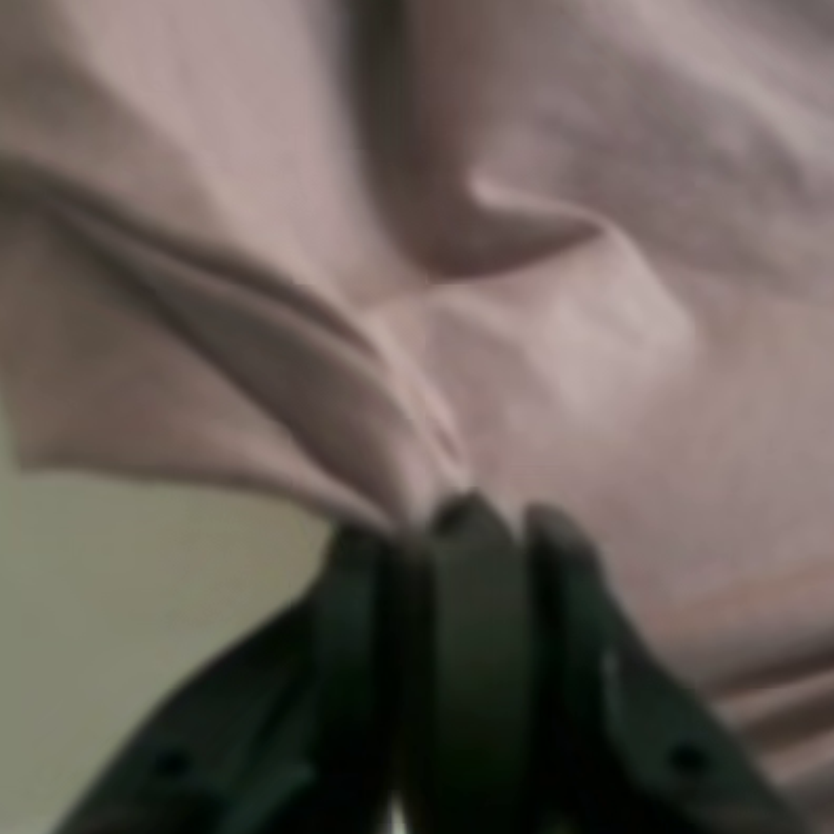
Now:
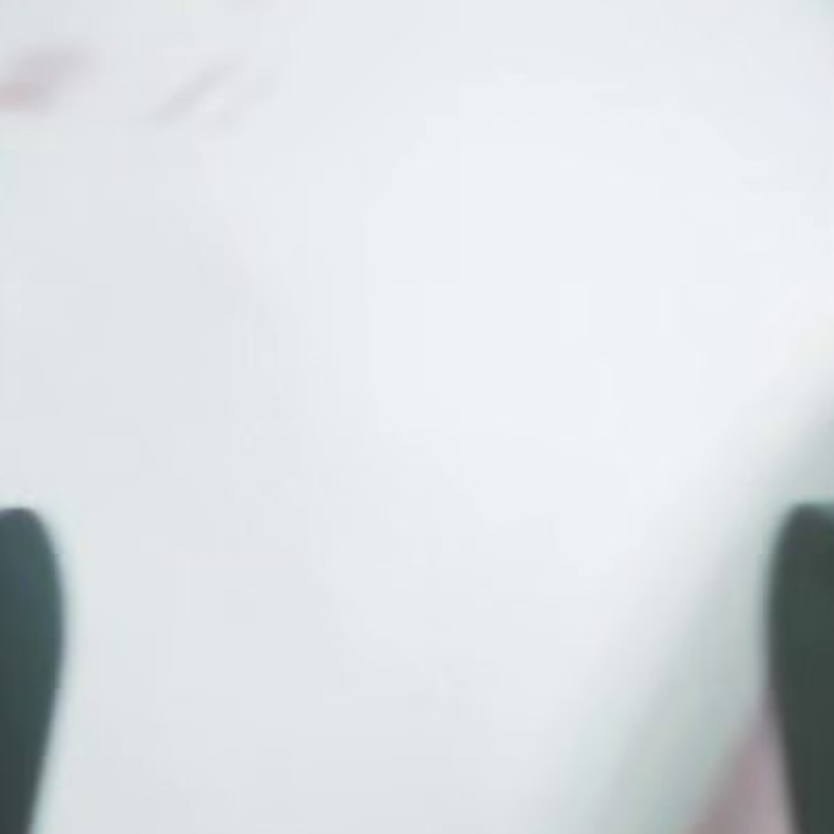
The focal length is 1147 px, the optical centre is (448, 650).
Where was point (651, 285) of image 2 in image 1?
out of view
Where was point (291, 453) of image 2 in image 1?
out of view
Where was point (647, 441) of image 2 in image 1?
out of view
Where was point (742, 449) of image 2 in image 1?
out of view
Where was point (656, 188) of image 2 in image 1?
out of view
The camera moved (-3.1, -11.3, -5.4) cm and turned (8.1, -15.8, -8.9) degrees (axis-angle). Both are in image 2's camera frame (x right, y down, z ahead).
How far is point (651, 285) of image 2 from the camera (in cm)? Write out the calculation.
Same point in image 1: out of view, so can't triangulate
Depth by eye ≈ 27.1 cm
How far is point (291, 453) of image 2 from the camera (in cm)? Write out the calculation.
Same point in image 1: out of view, so can't triangulate
Depth by eye ≈ 28.4 cm
